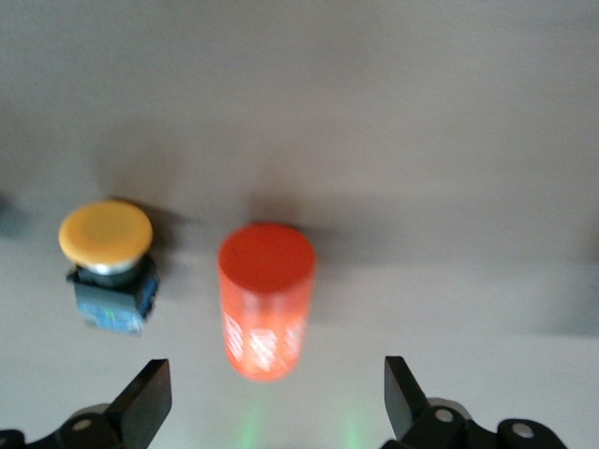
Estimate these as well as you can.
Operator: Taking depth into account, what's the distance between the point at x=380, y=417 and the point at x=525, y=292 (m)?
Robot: 0.203
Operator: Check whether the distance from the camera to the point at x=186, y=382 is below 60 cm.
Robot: Yep
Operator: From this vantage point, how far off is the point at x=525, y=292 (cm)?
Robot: 20.9
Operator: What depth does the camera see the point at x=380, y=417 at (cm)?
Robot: 34.2
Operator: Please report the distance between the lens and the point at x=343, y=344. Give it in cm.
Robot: 25.8
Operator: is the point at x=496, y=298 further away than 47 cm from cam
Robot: Nope
